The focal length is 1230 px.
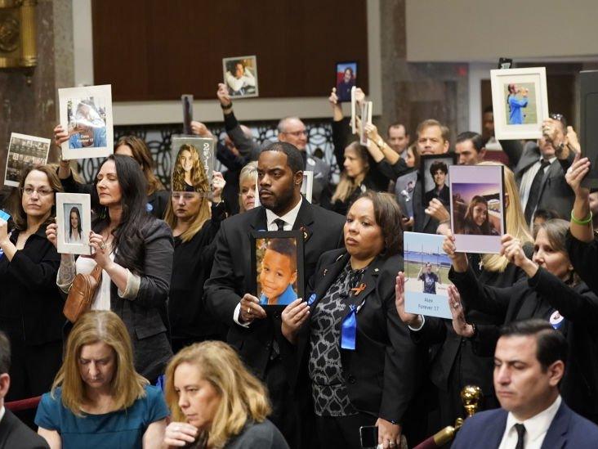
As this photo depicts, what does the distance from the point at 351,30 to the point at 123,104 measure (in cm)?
295

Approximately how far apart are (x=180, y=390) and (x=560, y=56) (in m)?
8.48

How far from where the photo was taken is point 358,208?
214 inches

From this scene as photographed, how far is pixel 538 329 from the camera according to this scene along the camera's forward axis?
395cm

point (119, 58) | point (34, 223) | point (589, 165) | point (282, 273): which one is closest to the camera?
point (589, 165)

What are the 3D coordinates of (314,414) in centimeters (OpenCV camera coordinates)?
(7, 86, 558)

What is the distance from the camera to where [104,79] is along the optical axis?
37.3 ft

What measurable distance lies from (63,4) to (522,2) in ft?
14.7

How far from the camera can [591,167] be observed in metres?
4.62

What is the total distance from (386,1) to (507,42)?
5.57 ft

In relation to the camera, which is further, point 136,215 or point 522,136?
point 522,136

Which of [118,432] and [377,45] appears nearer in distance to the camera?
[118,432]

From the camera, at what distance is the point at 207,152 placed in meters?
7.13

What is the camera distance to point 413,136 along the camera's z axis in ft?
44.1

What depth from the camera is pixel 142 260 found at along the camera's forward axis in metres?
6.04

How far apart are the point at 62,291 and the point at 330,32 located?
7.40 metres

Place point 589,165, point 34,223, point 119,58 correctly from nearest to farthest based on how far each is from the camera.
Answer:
point 589,165, point 34,223, point 119,58

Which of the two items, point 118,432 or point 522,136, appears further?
point 522,136

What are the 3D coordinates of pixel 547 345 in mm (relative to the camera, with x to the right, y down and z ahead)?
(795, 386, 3902)

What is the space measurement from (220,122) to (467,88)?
3.17m

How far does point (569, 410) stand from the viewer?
3.89m

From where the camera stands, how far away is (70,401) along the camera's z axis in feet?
16.1

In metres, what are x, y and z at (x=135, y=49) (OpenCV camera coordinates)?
(-1.53, -1.64, 11.52)
